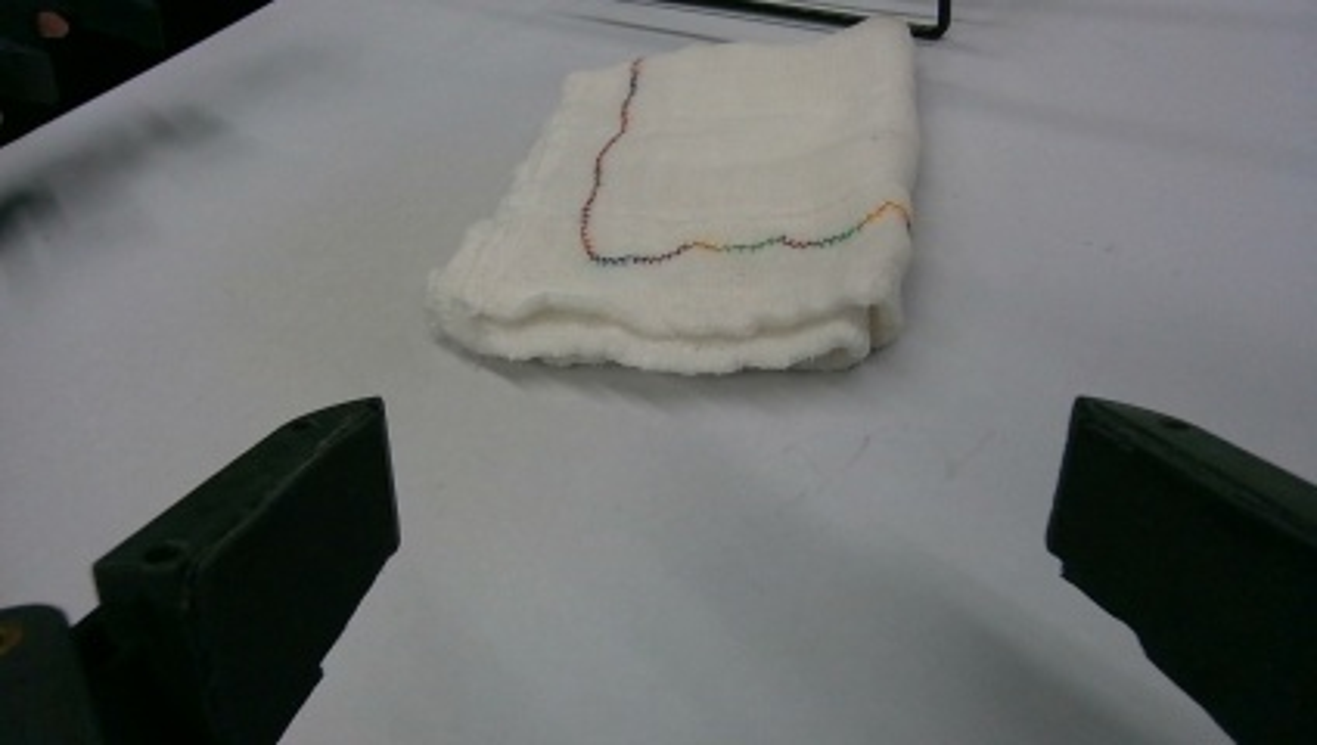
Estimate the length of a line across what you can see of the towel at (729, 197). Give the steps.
Real size: about 12.6 cm
Endpoints: (501, 204), (908, 192)
Size in pixels = sqrt((908 - 501)^2 + (204 - 192)^2) = 407 px
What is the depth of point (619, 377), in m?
0.183
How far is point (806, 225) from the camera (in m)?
0.177
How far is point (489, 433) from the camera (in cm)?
18.4
